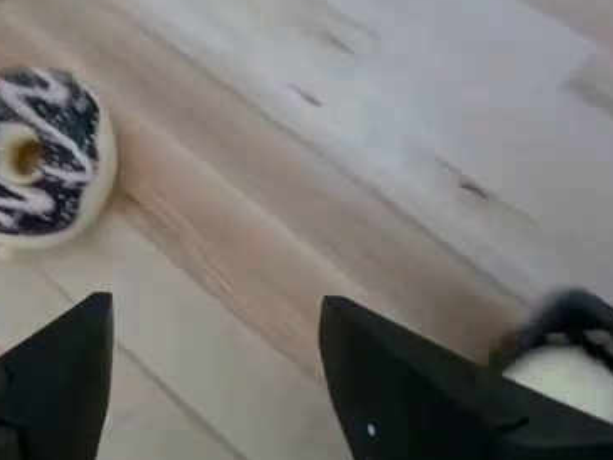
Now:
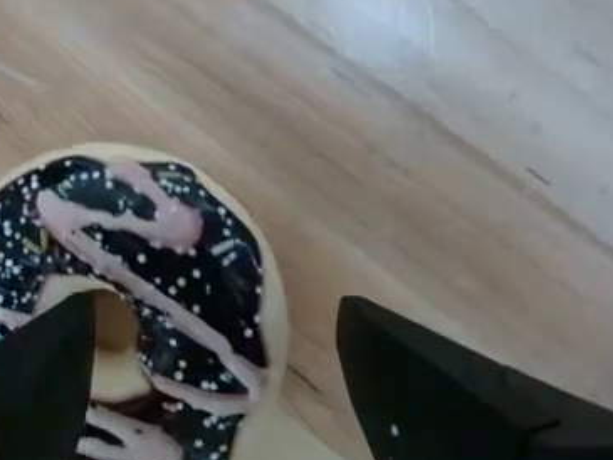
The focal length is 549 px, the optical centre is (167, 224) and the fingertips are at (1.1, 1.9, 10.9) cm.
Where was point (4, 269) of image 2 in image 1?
out of view
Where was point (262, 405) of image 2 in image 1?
[96, 183]
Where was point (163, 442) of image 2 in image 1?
[45, 197]
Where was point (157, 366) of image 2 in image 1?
[45, 161]
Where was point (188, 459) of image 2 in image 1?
[57, 206]
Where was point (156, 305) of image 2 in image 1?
[47, 130]
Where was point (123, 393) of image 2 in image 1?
[30, 180]
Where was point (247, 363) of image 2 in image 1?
[85, 155]
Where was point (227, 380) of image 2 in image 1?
[75, 163]
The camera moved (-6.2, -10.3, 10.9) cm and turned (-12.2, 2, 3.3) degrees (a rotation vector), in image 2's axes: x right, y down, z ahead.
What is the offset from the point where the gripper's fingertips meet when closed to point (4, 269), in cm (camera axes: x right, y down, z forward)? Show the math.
In image 1: out of view, so can't triangulate
Depth by eye ≈ 11.9 cm
Right of the camera = (x − centre x) × depth / focal length = (4 − 167) × 11.9 / 549 = -3.5 cm
Down from the camera = (y − centre y) × depth / focal length = (269 − 224) × 11.9 / 549 = 1.0 cm
From the fingertips = (right, down, depth) − fingertips = (-3.5, 1.0, 11.9) − (1.1, 1.9, 10.9) = (-4.6, -0.9, 1.0) cm
Would closing now pinch that exact spot? maybe
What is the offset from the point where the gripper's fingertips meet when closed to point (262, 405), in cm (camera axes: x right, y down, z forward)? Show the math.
In image 1: (96, 183)
Lens distortion: small
Without the rotation = (96, 183) rotated by (12.2, -2, -3.3) degrees = (67, 66)
Parallax in y = 66 − 405 = -339 px
Pixels from centre = 66 − 224 = -158 px
Depth = (focal length × move down − pixels from centre × move ahead) / parallax = (549 × (-10.3) − (-158) × 10.9) / (-339) = (-5654.7 − (-1722.2)) / (-339) = -3932.5 / (-339) = 11.6 cm
Right of the camera = (x − centre x) × depth / focal length = (262 − 167) × 11.6 / 549 = 2.0 cm
Down from the camera = (y − centre y) × depth / focal length = (405 − 224) × 11.6 / 549 = 3.8 cm
From the fingertips = (right, down, depth) − fingertips = (2.0, 3.8, 11.6) − (1.1, 1.9, 10.9) = (0.9, 1.9, 0.7) cm
Would closing now pinch that exact spot? no
